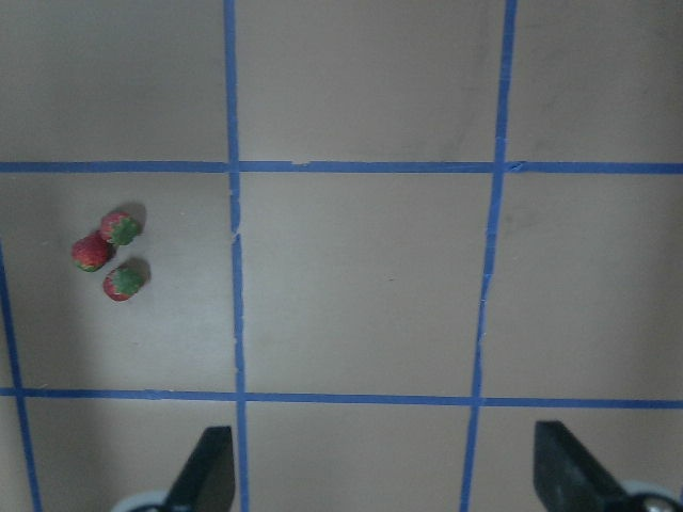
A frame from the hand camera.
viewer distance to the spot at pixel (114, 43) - 43.7 cm
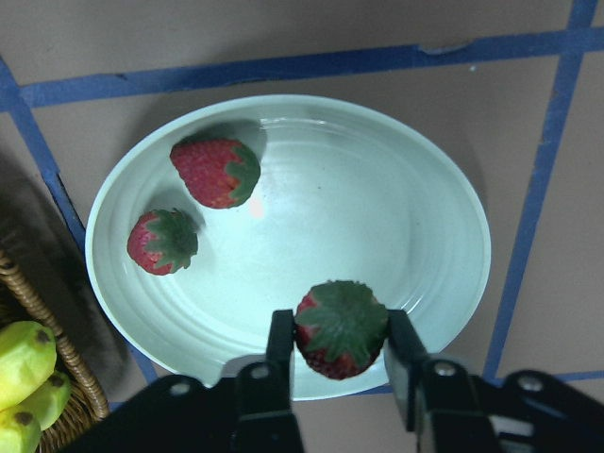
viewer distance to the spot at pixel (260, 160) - 19.8 cm
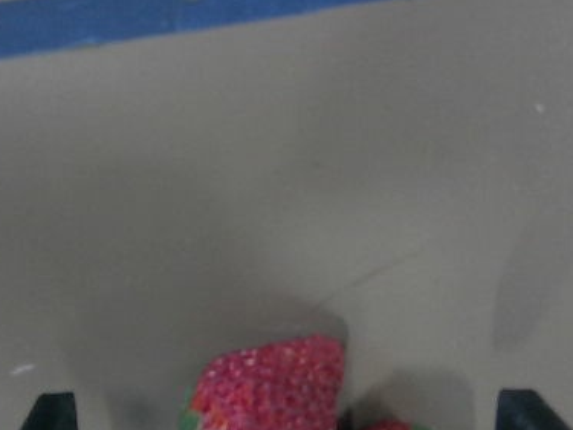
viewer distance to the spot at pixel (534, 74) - 13.9 cm
